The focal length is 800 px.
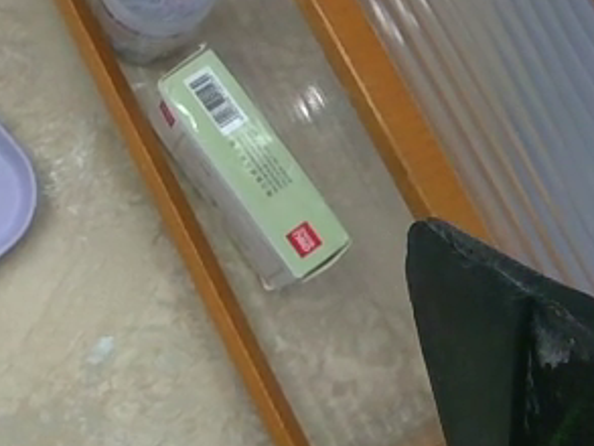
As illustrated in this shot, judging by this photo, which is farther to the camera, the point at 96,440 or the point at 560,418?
the point at 96,440

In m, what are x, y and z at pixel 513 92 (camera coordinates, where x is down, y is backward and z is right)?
(-0.050, -0.313, 0.081)

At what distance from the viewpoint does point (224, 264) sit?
40.8 cm

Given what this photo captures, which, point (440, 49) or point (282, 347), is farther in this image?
point (282, 347)

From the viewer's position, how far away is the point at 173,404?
387 mm

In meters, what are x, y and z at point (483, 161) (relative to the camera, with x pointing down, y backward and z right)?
(-0.023, -0.302, 0.067)

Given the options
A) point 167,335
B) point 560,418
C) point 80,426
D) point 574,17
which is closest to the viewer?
point 560,418

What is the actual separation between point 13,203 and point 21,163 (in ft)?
0.07

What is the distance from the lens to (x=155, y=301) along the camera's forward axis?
0.39 m

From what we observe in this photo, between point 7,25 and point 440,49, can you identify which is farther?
point 7,25

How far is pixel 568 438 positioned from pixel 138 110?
1.061 ft

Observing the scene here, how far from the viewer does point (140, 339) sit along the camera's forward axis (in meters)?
0.39

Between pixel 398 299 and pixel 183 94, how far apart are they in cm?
16.6

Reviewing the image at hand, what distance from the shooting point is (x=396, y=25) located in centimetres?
29.8

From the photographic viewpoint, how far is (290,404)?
0.41m

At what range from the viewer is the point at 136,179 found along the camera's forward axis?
40.3 cm

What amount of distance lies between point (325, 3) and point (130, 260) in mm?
176

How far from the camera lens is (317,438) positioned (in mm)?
409

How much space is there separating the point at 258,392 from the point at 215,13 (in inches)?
8.08

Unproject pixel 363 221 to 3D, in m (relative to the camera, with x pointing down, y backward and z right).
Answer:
(-0.001, -0.446, 0.035)

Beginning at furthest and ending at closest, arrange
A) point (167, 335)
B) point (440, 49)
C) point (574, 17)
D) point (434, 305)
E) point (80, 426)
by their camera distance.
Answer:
point (167, 335) → point (80, 426) → point (574, 17) → point (440, 49) → point (434, 305)

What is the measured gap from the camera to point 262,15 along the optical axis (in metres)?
0.45

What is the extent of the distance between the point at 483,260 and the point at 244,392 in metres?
0.29
